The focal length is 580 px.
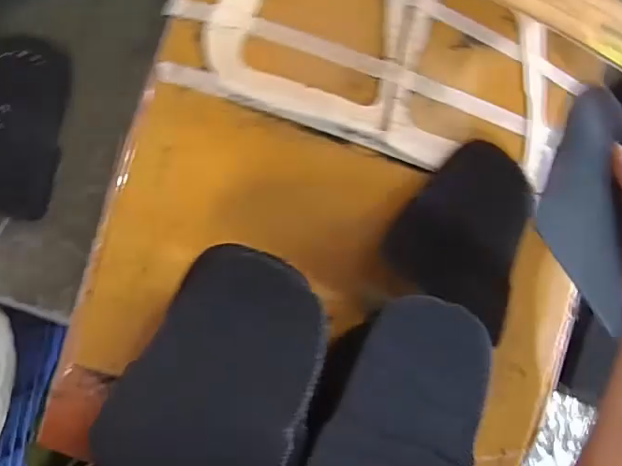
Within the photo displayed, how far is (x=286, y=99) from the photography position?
403 mm

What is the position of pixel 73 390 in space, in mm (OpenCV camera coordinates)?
(-160, 109, 359)

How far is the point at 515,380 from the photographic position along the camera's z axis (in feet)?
1.344

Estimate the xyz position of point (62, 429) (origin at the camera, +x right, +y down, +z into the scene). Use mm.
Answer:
(-167, 136, 353)

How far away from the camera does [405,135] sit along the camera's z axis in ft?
1.362

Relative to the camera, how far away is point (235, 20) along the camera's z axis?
40.4cm

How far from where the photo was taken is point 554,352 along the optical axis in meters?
0.421

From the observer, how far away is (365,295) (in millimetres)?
400

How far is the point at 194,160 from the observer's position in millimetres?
389

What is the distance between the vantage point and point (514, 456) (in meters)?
0.406

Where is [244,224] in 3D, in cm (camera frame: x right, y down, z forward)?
(-4.5, -0.5, 38.8)

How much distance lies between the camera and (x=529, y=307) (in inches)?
16.51
